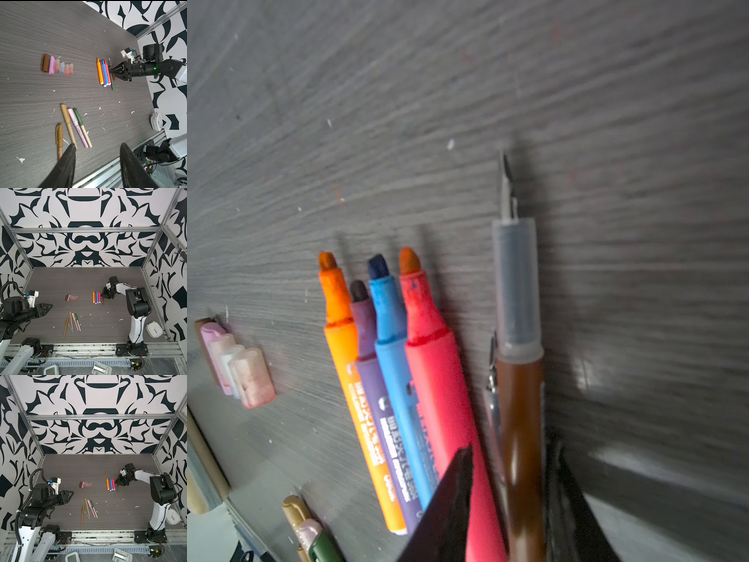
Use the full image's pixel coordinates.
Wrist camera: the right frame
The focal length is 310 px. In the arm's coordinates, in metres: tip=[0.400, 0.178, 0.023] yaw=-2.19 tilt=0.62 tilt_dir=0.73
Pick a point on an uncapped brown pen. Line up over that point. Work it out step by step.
Uncapped brown pen: at (521, 399)
Where the gripper would land: (508, 463)
Gap right in the image ≈ 0.006 m
Gap up in the image ≈ 0.026 m
Image right, in the arm's axes = (cos(yaw), sin(yaw)) = (cos(-2.19), sin(-2.19)) = (-0.580, -0.814)
Image up, in the arm's axes = (-sin(yaw), cos(yaw)) = (0.814, -0.580)
Move = gap right · image right + gap up · image up = 0.006 · (-0.580, -0.814) + 0.026 · (0.814, -0.580) = (0.018, -0.020) m
Target = tip + move = (0.400, 0.178) + (0.018, -0.020) = (0.418, 0.158) m
Length of the move = √(0.018² + (-0.020)²) = 0.027 m
Already lined up (within 0.02 m)? 0.027 ≥ 0.02, so no
